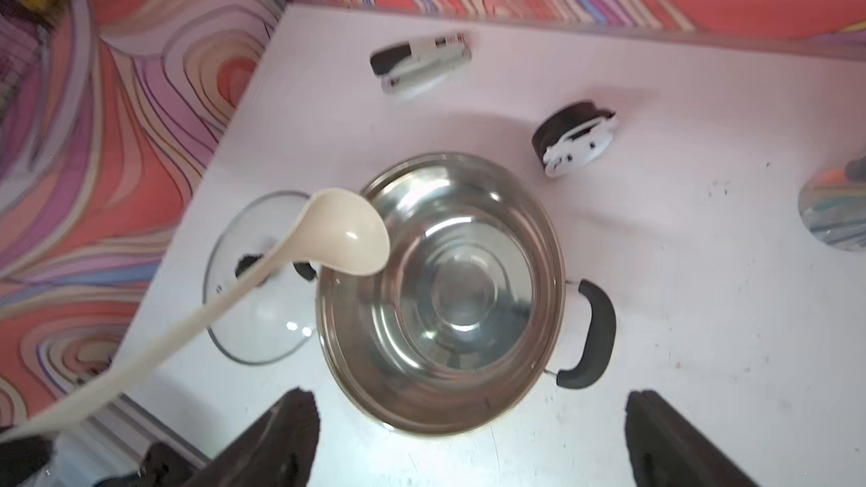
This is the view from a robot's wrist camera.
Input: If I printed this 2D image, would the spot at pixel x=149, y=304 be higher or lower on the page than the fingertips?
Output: Higher
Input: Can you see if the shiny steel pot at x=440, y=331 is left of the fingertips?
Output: Yep
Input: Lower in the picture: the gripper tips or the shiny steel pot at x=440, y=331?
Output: The gripper tips
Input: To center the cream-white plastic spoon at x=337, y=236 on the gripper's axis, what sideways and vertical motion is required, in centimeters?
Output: Left by 13.0 cm, then down by 7.2 cm
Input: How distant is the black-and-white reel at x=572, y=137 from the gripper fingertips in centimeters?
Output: Roughly 32.5 cm
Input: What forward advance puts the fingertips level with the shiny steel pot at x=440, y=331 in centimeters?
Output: Roughly 28.0 cm
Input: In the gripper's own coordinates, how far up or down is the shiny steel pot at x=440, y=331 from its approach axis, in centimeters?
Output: Down by 24.5 cm
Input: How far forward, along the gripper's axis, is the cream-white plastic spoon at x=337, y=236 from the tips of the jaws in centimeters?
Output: Roughly 21.2 cm
